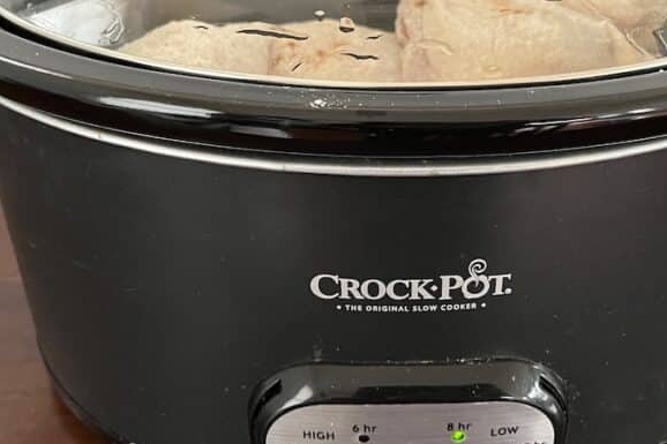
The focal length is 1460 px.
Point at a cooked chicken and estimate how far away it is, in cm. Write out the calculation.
Location: (437, 34)
Edges: (121, 49), (665, 20)
Size in pixels = √((665 - 121)² + (49 - 20)²) = 545 px
Physical size ≈ 19.6 cm
Depth = focal length × physical size / size in pixels = 1460 × 19.6 / 545 = 52.5 cm
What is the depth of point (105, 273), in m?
0.509
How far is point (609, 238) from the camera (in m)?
0.484
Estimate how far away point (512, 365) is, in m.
0.497
